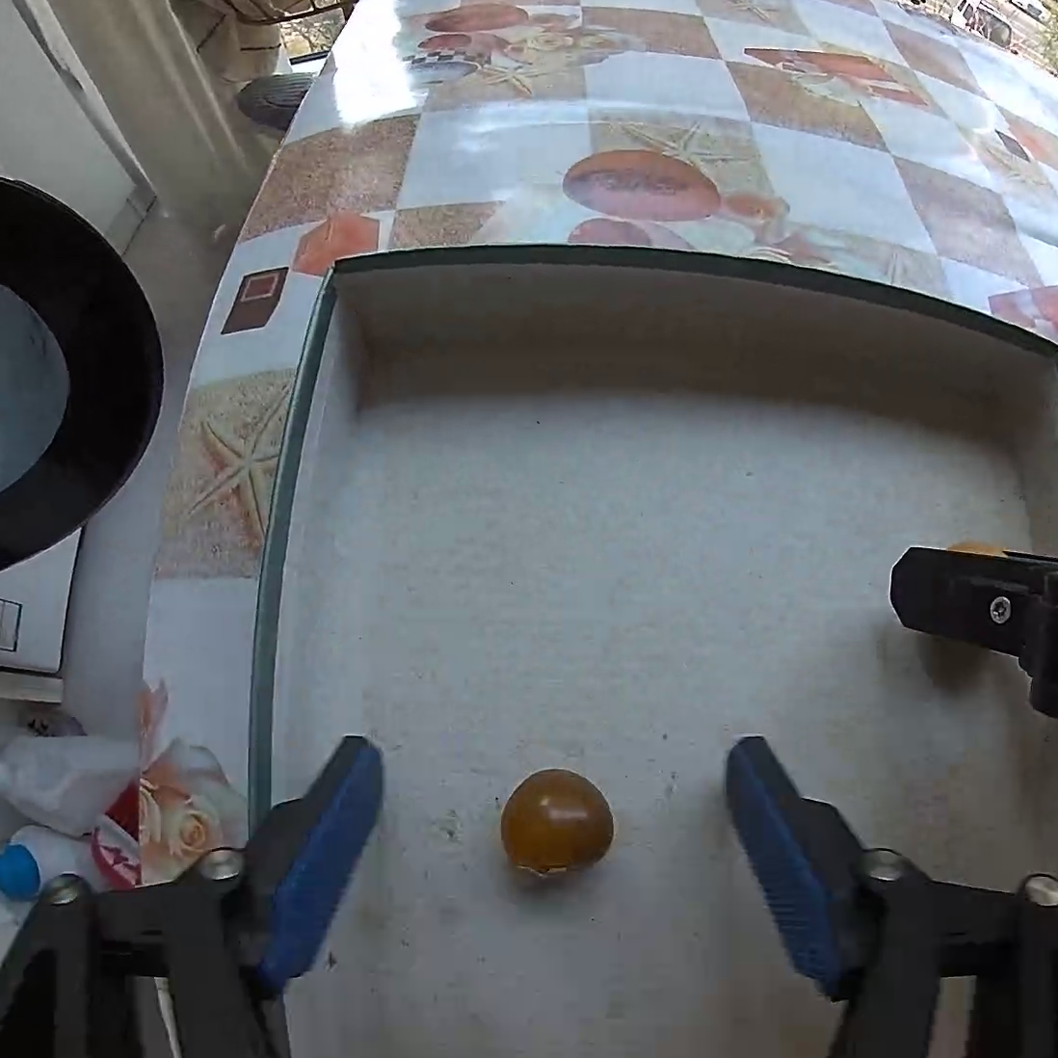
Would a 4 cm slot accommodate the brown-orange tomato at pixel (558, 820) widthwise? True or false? True.
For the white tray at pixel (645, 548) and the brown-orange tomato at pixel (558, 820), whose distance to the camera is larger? white tray
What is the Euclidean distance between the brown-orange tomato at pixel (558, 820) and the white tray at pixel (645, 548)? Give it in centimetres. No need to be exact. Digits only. 7
